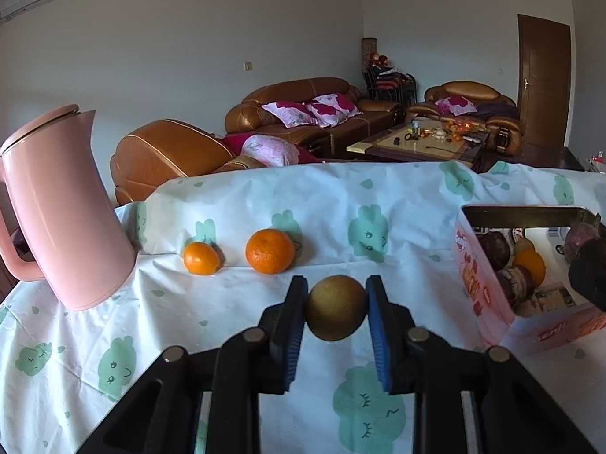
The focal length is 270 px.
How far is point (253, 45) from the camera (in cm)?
238.2
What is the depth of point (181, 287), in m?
0.237
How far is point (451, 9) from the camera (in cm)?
300.5
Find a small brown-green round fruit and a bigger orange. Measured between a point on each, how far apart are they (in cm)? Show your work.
Small brown-green round fruit: pixel (337, 305), depth ~ 10.3 cm
Bigger orange: pixel (271, 247), depth ~ 24.4 cm
Offset in the image plane ~ 6.0 cm
Depth offset = 24.4 - 10.3 = 14.1 cm
Distance = sqrt(offset in the image plane**2 + depth offset**2) = sqrt(6.0**2 + 14.1**2) = 15.3 cm
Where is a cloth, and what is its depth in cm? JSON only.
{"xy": [405, 206], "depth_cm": 28.1}
